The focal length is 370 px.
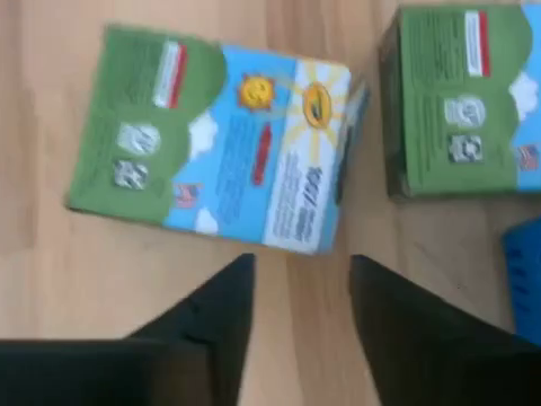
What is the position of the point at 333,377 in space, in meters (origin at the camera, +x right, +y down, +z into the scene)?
(0.027, 0.074, 0.154)

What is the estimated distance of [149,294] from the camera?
15.9cm

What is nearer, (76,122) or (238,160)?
(238,160)

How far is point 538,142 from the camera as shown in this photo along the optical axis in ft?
0.43

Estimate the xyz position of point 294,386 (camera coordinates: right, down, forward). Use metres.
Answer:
(0.010, 0.078, 0.154)

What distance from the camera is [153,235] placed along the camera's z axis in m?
0.16

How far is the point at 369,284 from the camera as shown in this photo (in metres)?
0.09

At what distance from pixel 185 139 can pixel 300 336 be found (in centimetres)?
9.4

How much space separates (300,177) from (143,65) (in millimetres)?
74

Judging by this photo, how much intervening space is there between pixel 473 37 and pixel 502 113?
0.100 ft

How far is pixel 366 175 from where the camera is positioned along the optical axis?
6.28 inches

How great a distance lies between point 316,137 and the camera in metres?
0.14

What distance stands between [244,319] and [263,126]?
2.96 inches

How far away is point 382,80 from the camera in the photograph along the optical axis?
0.525 ft

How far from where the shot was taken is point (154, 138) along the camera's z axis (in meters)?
0.14

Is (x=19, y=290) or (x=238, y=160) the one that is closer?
(x=238, y=160)

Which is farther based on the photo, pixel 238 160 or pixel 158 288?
pixel 158 288
